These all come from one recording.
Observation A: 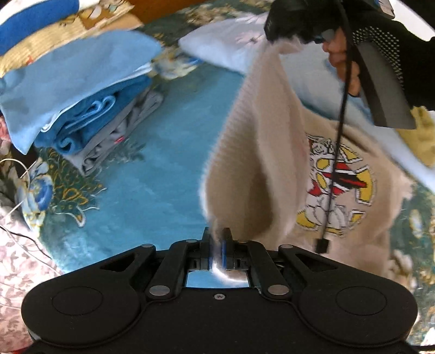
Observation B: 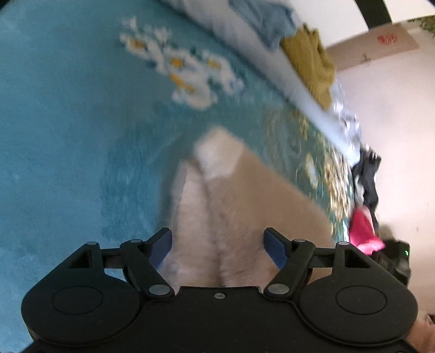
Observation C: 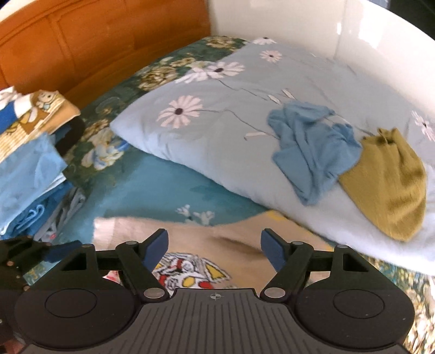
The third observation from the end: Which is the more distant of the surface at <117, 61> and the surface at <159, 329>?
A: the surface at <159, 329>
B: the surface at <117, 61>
B
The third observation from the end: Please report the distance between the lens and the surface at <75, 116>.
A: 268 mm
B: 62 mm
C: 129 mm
A
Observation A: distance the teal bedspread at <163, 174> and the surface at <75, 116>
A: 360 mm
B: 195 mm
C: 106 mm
B
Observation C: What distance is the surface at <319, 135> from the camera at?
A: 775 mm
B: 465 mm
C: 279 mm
B
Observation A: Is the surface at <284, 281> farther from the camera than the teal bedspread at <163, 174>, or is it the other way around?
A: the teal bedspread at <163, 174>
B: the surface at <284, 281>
A
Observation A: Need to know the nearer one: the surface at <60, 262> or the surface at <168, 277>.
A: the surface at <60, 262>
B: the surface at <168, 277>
B
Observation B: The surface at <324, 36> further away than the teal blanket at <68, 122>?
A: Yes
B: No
A
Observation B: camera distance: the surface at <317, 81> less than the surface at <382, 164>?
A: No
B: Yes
B
